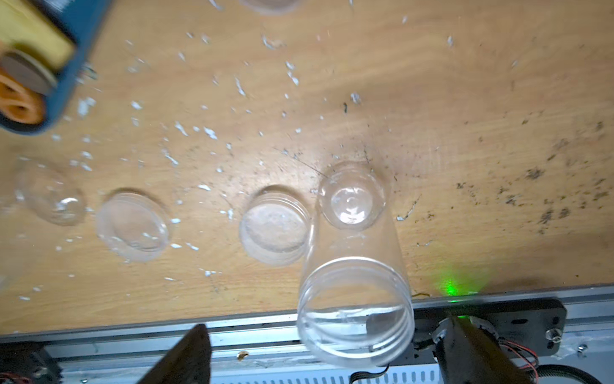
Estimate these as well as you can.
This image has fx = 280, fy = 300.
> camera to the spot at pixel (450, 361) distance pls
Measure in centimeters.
About 11.5cm
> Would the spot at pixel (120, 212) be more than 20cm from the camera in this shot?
Yes
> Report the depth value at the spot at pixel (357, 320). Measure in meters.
About 0.156m
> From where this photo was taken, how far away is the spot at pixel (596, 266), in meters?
About 0.258m
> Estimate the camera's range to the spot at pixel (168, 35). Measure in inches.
About 8.2in
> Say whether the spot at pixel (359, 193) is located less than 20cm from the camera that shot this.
No
